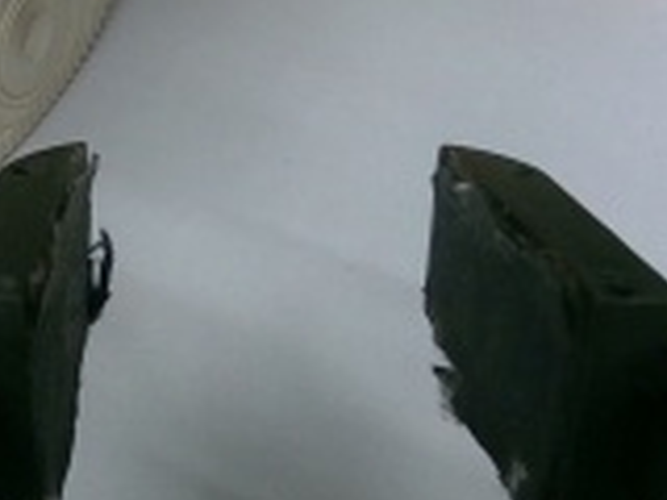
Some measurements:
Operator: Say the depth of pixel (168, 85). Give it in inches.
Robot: 7.0
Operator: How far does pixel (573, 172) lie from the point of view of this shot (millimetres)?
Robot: 178
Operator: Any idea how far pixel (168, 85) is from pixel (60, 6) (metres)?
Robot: 0.029
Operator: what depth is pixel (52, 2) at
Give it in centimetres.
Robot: 15.5
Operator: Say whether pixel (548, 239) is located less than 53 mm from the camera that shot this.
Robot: No.
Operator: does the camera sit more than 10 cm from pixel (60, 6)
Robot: Yes.
